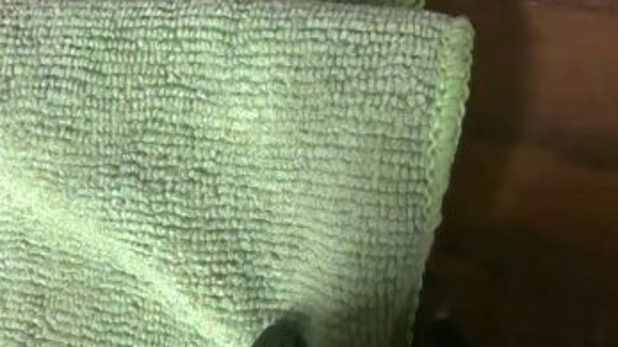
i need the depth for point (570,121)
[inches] 3.7
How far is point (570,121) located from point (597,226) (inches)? 0.7
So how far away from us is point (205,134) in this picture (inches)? 4.1
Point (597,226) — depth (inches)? 3.6
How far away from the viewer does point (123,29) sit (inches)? 4.3
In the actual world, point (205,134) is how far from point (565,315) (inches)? 2.7
